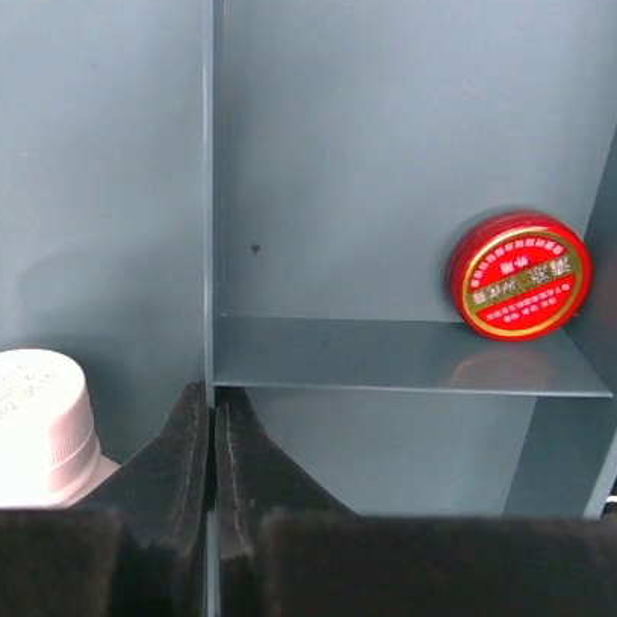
In image terms, the vertical direction the white bottle must move to reach the little red round tin at column 520, row 271 is up.
The side of the image the white bottle must move toward to reach the little red round tin at column 520, row 271 is the right.
